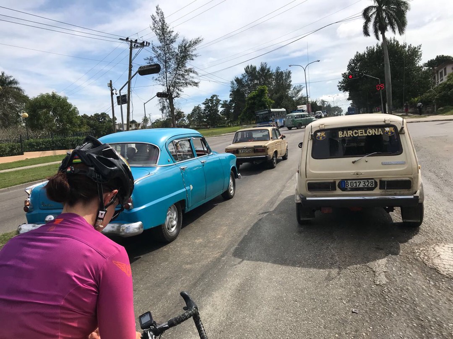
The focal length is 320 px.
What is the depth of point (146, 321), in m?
1.388
